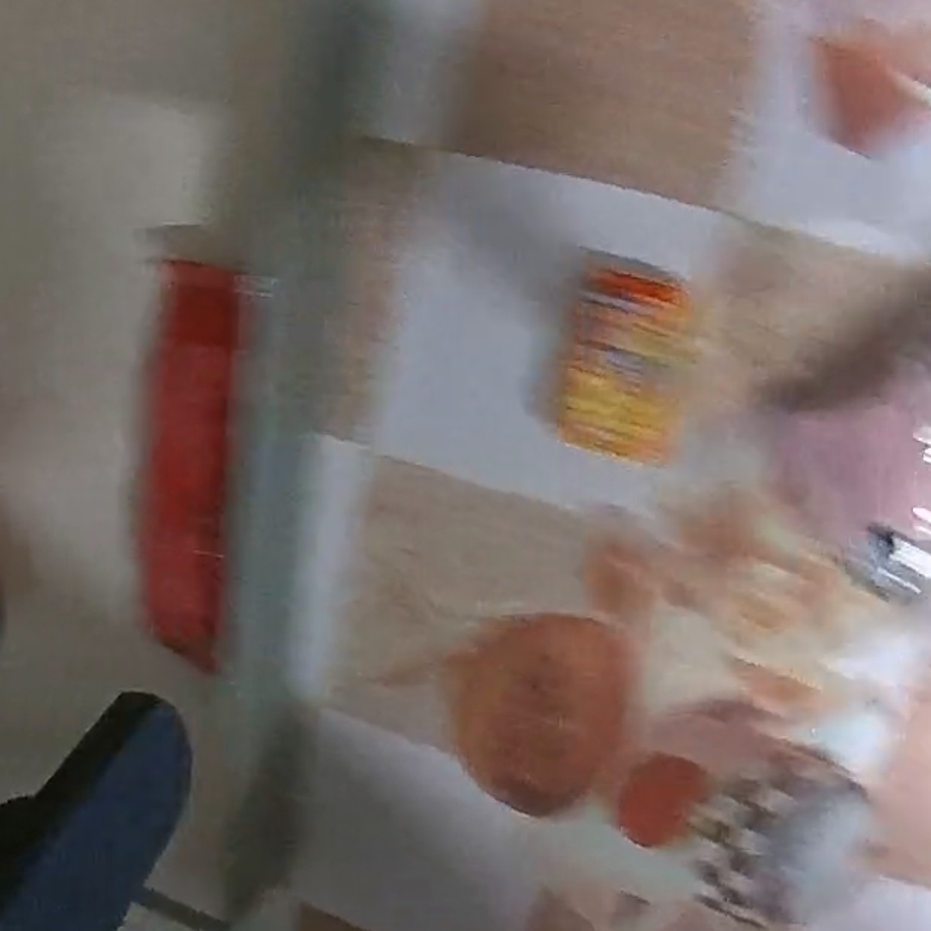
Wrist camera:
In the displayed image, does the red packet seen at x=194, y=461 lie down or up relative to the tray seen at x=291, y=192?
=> Down.
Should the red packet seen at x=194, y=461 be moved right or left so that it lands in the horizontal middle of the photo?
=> Right.
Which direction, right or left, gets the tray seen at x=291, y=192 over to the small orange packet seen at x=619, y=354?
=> Right.
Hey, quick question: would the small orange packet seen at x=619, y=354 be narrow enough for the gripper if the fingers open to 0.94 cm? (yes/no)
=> No.
